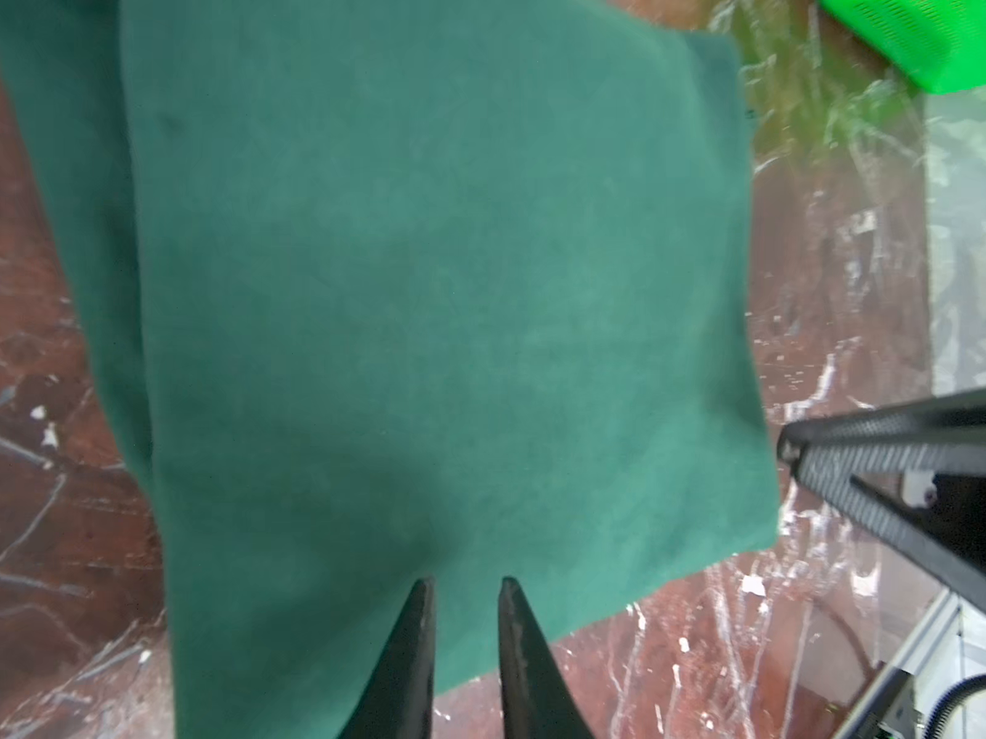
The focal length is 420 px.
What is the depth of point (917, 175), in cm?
43.0
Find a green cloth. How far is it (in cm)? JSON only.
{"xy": [400, 217], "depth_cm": 10.7}
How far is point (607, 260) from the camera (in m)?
0.14
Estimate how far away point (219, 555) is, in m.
0.09
